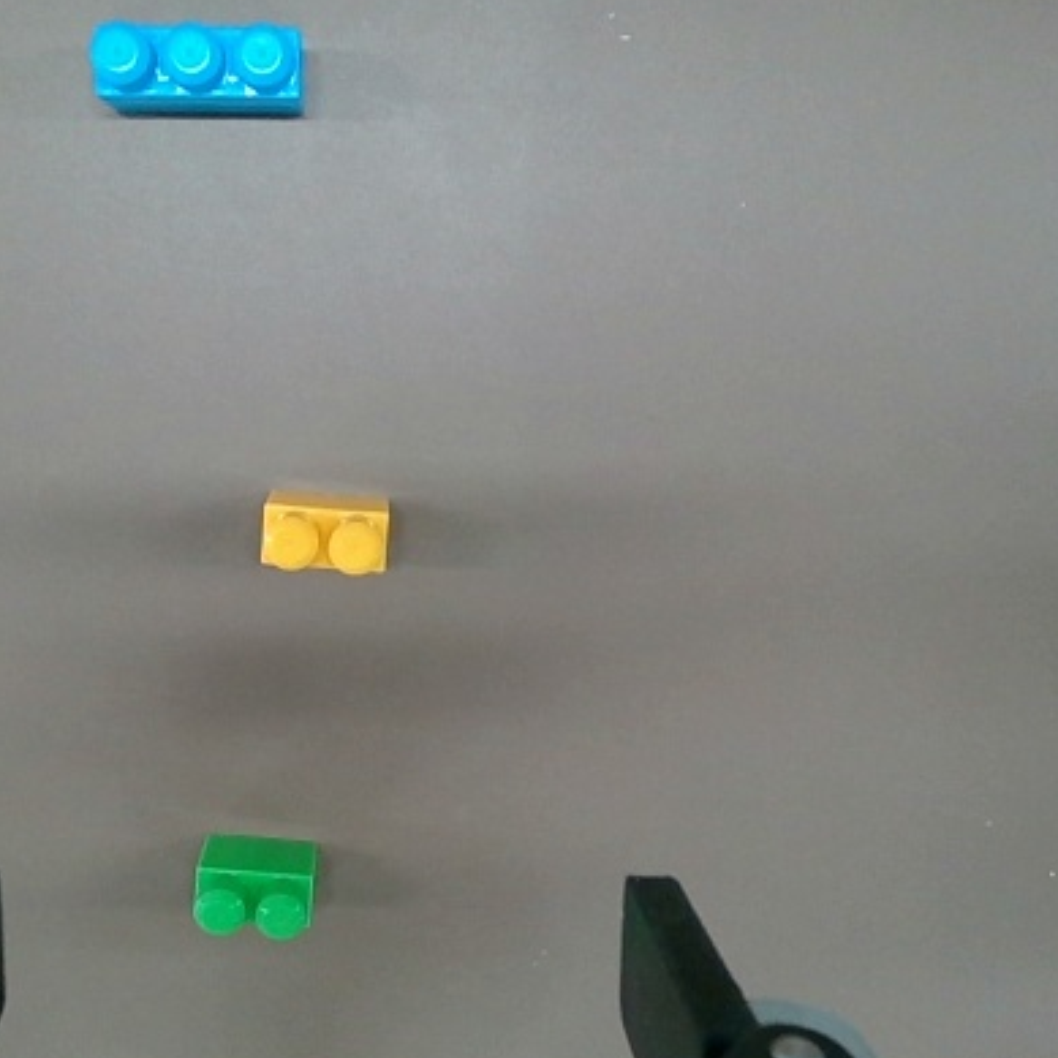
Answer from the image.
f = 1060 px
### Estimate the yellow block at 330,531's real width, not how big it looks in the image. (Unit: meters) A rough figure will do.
0.04

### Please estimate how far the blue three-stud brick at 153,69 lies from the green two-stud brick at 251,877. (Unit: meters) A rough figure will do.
0.41

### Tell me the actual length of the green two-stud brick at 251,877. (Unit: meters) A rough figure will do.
0.06

